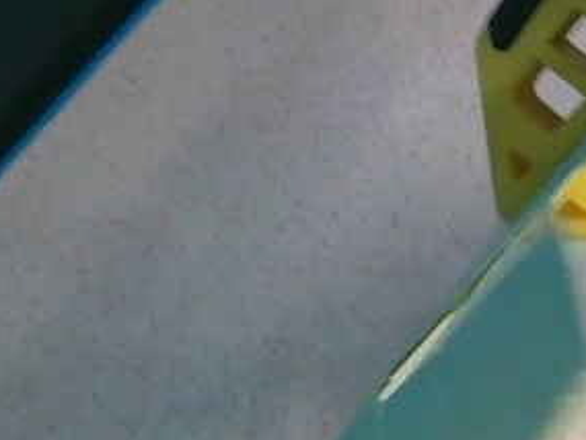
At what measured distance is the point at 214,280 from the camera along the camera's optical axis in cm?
51.2

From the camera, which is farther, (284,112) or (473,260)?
(284,112)

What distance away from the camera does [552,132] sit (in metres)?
0.137

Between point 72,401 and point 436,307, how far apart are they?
22.2 centimetres

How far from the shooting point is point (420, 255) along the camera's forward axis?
484 millimetres

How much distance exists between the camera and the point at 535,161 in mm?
140

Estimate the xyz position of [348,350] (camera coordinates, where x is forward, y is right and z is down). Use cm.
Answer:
(46.2, 3.3, 7.5)

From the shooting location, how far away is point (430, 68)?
566 millimetres

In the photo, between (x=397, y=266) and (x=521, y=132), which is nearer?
(x=521, y=132)

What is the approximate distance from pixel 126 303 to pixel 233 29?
241mm

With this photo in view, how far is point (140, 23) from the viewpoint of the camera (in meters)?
0.666

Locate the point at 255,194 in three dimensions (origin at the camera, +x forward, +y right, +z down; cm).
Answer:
(54.1, -2.3, -1.7)

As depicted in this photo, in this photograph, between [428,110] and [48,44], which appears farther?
[48,44]

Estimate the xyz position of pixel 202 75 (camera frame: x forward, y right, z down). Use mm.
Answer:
(617, -67, -109)

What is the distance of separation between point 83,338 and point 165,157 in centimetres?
14.1

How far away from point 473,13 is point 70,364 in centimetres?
37.0

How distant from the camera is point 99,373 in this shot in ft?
1.625

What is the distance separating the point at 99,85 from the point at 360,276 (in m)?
0.277

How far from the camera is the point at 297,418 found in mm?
447

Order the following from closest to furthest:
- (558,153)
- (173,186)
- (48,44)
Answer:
(558,153)
(173,186)
(48,44)

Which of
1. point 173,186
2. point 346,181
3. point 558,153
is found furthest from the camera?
point 173,186

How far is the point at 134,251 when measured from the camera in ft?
1.769

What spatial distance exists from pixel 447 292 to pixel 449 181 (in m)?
0.080
